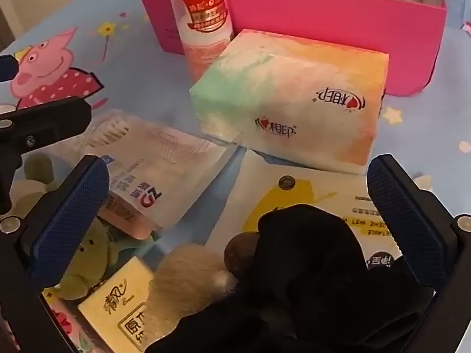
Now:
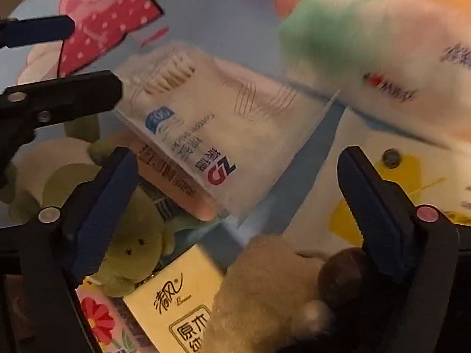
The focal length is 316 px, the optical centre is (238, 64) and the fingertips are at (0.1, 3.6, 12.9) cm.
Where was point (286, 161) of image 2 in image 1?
[201, 189]
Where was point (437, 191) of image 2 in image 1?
[329, 202]
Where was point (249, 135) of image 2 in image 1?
[171, 172]
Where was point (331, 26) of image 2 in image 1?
[228, 86]
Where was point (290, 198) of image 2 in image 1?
[207, 220]
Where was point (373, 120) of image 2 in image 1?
[270, 156]
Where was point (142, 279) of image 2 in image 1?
[93, 284]
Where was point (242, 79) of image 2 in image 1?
[167, 136]
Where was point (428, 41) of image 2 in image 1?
[303, 88]
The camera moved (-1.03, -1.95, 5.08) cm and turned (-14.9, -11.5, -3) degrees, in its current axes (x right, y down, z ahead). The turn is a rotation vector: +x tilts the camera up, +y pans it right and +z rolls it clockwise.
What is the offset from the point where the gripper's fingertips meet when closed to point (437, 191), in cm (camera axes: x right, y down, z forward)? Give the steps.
Same point in image 1: (329, 202)
Lens distortion: too large to triangulate
Depth by eye ≈ 11.8 cm
Right of the camera ≈ 9.3 cm
Down from the camera ≈ 5.9 cm
Offset = (right, down, depth) − fingertips = (9.3, 5.9, 11.8) − (0.1, 3.6, 12.9) = (9.2, 2.3, -1.1) cm
Is that point where the fingertips would close? no
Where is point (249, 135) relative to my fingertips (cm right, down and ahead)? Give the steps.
Same point in image 1: (171, 172)
Lens distortion: too large to triangulate
Depth by eye ≈ 15.1 cm
Right of the camera = (x − centre x) × depth ÷ focal length = (249 − 238) × 15.1 ÷ 316 = 0.5 cm
Down from the camera = (y − centre y) × depth ÷ focal length = (135 − 64) × 15.1 ÷ 316 = 3.4 cm
Offset = (right, down, depth) − fingertips = (0.5, 3.4, 15.1) − (0.1, 3.6, 12.9) = (0.4, -0.2, 2.2) cm
Is that point where the fingertips would close? no
